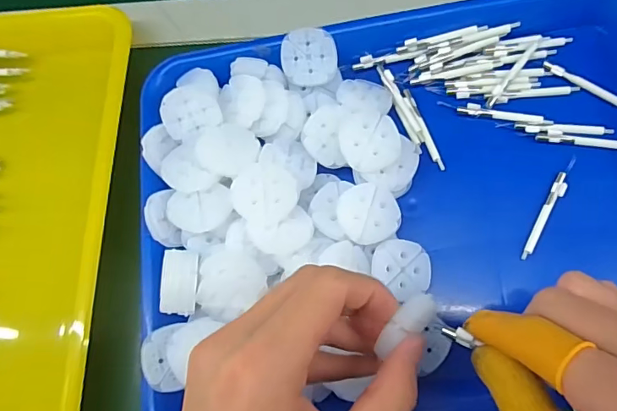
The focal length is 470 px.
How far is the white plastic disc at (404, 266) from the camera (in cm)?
27.2
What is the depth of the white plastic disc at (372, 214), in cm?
27.1
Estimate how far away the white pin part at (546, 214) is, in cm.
28.0
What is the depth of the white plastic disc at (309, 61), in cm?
29.9
